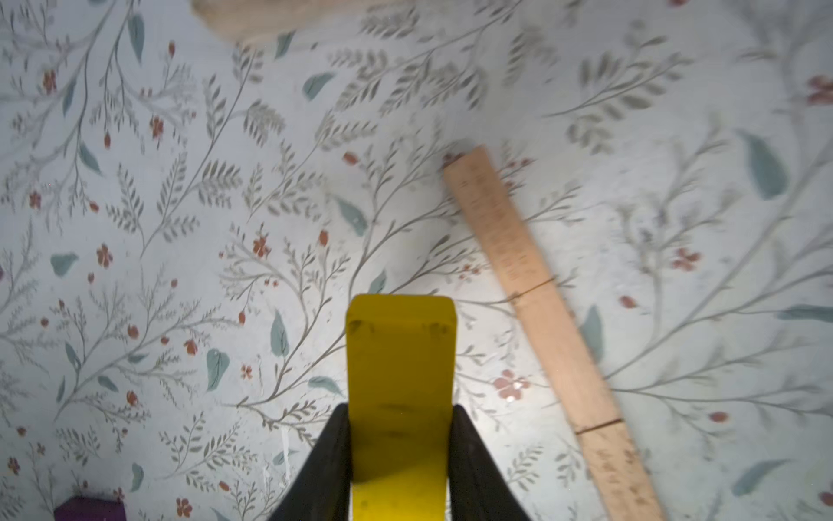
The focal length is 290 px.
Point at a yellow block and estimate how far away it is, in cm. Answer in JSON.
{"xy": [400, 330], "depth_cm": 7.7}
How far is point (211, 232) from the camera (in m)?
0.210
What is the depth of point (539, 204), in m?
0.163
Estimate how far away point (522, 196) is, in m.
0.164
